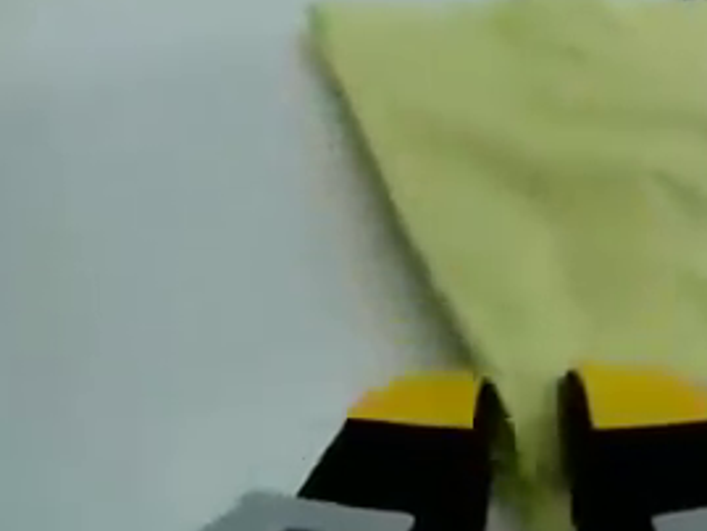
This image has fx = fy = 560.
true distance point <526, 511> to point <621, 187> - 10.6 cm
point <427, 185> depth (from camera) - 17.1 cm
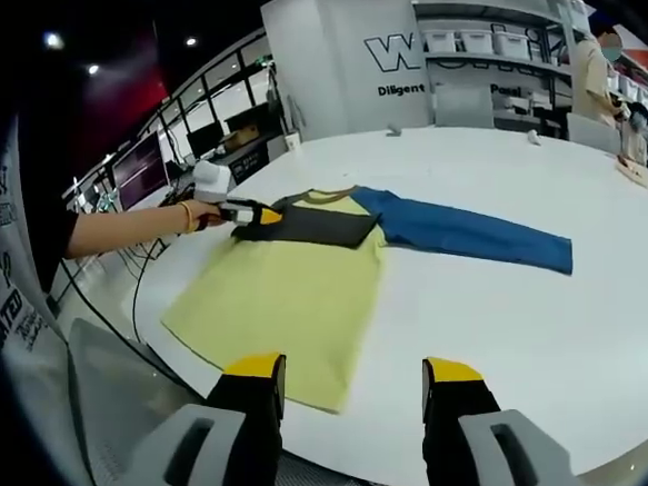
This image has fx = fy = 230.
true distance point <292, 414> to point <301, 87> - 290.8 cm
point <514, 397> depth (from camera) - 12.2 cm
